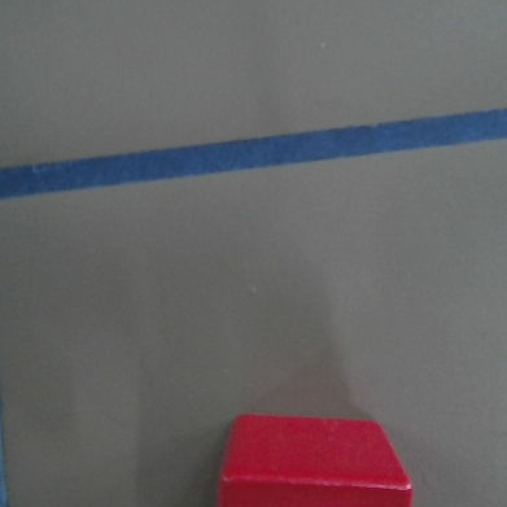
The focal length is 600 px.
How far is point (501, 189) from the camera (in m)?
0.20
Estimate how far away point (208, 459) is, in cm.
20.3
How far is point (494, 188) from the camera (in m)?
0.20
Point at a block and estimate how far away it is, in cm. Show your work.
Location: (310, 486)
Opposite edges: (219, 484), (411, 484)
Apparent span = 411 - 219 = 192 px
Physical span ≈ 5.1 cm
Depth = focal length * physical span / apparent span = 600 * 5.1 / 192 = 15.9 cm
